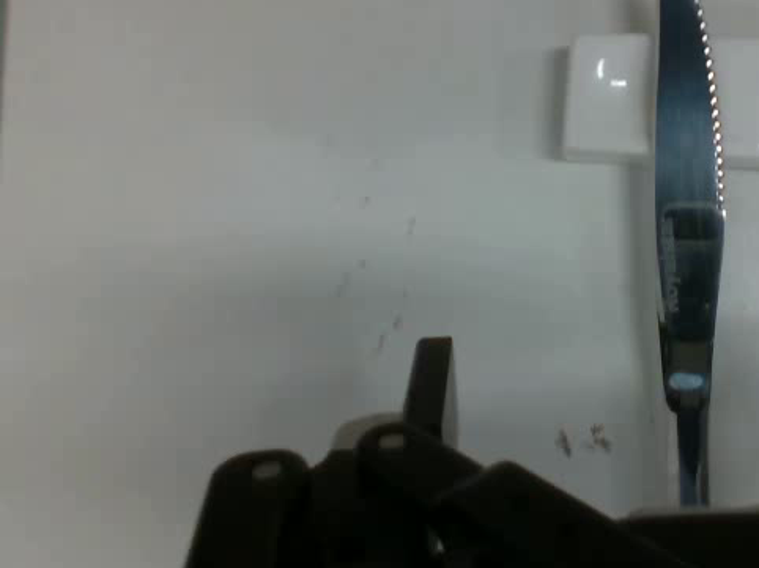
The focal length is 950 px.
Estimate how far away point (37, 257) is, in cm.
28.6
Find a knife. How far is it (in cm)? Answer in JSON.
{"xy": [688, 261], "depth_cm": 23.4}
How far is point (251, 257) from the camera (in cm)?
27.3
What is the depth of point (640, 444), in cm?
25.0
